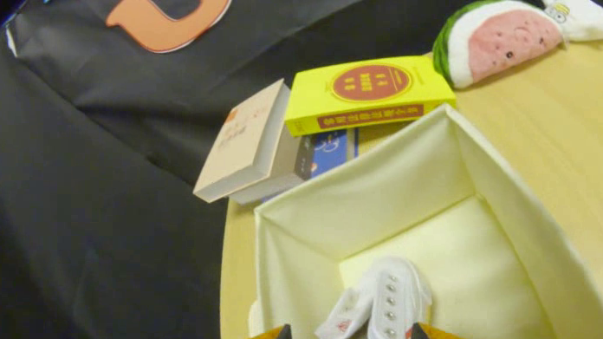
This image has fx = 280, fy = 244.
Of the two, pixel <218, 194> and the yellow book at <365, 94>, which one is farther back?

pixel <218, 194>

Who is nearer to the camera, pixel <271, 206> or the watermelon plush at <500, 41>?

pixel <271, 206>

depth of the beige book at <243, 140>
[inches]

~19 in

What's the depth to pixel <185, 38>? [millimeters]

~594 mm

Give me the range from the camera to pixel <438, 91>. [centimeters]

~38 cm

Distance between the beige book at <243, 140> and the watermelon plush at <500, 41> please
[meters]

~0.48 m

